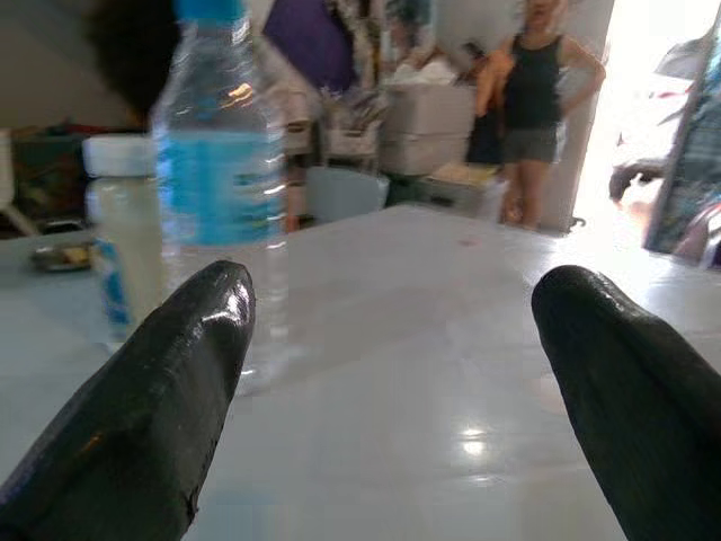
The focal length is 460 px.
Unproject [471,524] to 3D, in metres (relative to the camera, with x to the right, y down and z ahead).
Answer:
(0.047, 0.111, 0.194)

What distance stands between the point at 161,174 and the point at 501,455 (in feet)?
0.737

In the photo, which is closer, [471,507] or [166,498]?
[166,498]

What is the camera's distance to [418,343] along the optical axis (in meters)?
0.342

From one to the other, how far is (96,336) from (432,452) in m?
0.241

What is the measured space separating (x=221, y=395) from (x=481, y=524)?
0.164m

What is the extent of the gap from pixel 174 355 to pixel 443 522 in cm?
17.4

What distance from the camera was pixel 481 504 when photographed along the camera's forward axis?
0.672ft

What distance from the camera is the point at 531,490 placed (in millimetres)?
213

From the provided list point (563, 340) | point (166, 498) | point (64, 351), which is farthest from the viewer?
point (64, 351)

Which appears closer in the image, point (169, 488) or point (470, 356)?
point (169, 488)

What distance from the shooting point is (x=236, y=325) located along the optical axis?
8.5cm

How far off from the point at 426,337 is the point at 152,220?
8.18 inches

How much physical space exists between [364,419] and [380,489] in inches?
1.97

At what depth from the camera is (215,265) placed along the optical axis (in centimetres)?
9.4

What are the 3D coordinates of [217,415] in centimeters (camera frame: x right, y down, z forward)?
(-2.4, 2.6, 7.8)

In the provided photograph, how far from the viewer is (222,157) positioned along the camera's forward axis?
8.76 inches

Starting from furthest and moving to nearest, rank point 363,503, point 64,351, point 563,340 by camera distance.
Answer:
point 64,351
point 363,503
point 563,340

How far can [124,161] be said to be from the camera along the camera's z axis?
264 mm

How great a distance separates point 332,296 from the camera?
41.1 cm

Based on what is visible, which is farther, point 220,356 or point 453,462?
point 453,462

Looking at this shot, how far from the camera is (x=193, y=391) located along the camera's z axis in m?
0.068

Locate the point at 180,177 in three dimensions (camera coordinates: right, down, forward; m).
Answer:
(-0.089, -0.043, 0.226)
